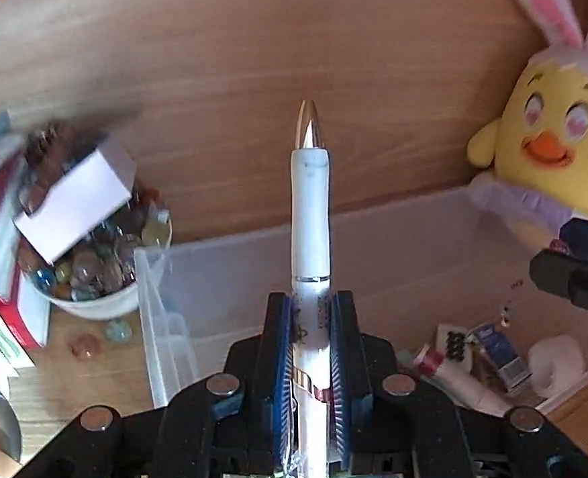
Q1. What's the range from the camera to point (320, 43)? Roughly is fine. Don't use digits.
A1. Two hundred sixty-eight millimetres.

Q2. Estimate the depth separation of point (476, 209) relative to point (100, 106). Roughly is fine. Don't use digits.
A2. Forty-one millimetres.

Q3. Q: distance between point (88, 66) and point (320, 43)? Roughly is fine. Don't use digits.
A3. One hundred sixty-two millimetres.

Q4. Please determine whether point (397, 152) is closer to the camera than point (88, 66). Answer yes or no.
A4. No.

